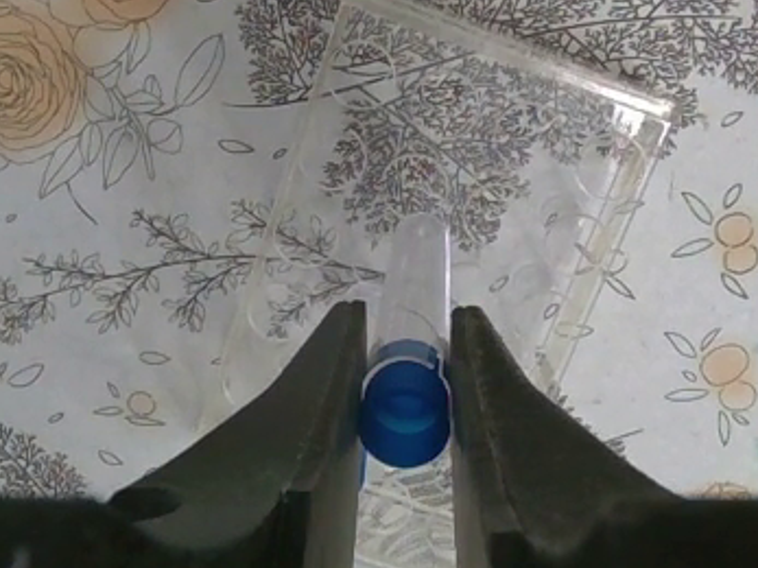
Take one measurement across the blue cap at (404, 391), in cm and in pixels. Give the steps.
Actual size ~ 1.5 cm
Endpoints: (404, 350), (404, 466)
Size in the image = 466 - 350 = 116 px
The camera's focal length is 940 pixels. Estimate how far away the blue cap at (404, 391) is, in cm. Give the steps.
Depth = focal length * actual size / size in the image = 940 * 1.5 / 116 = 12.2 cm
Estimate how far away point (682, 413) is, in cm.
25.1
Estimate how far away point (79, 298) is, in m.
0.248
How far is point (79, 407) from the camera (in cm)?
25.5
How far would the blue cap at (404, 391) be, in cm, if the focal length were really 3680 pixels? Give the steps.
Depth = focal length * actual size / size in the image = 3680 * 1.5 / 116 = 47.6 cm
